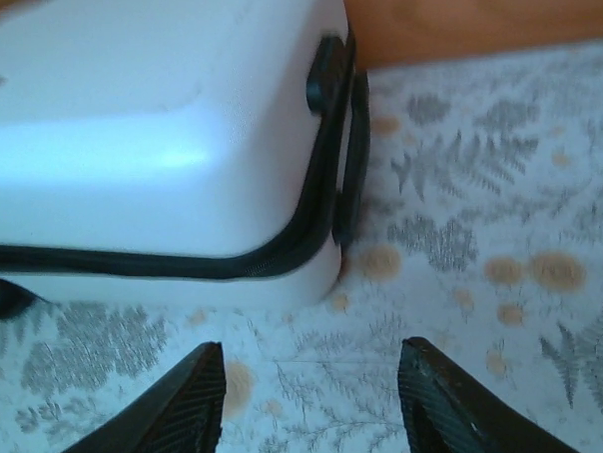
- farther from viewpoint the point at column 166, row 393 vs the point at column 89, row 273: point at column 89, row 273
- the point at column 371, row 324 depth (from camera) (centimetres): 32.6
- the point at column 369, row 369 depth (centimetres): 30.4
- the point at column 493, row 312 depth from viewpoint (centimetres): 30.7
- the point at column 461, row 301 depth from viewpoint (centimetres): 31.9
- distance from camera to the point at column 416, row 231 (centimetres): 37.1
